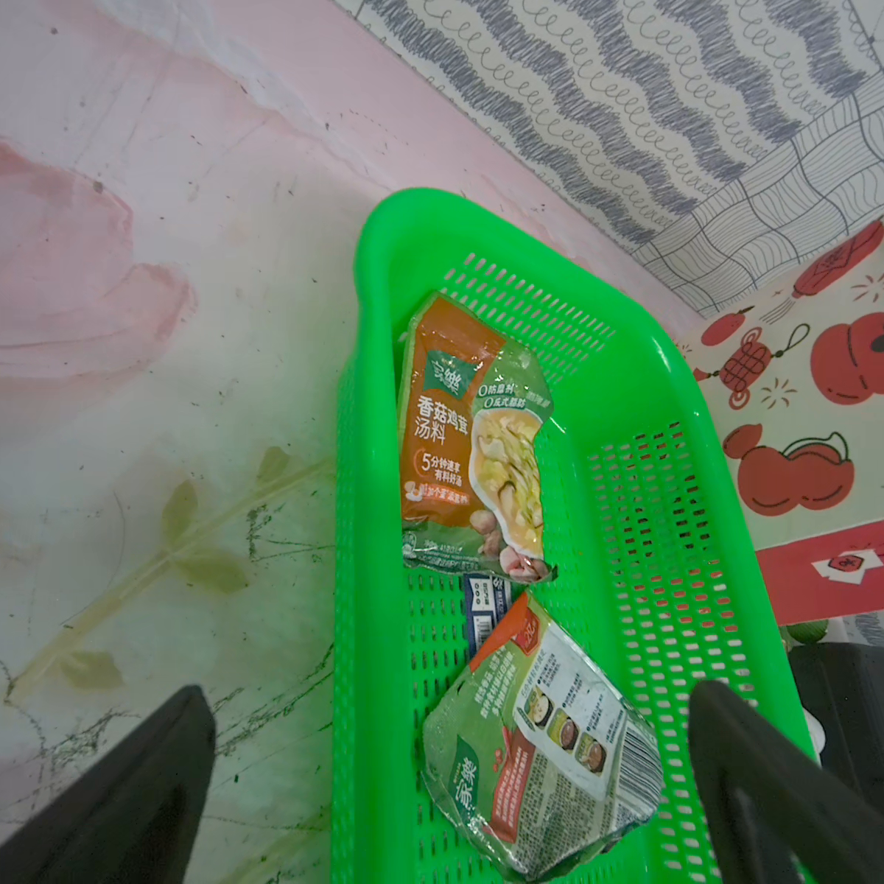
Suppose the planner flips the frame vertically. Which side, left or right, holds the green basket seen at (654,597)?
Right
To slide the green basket seen at (654,597) toward the centre of the photo, which side of it should you push on, left or right?
Right
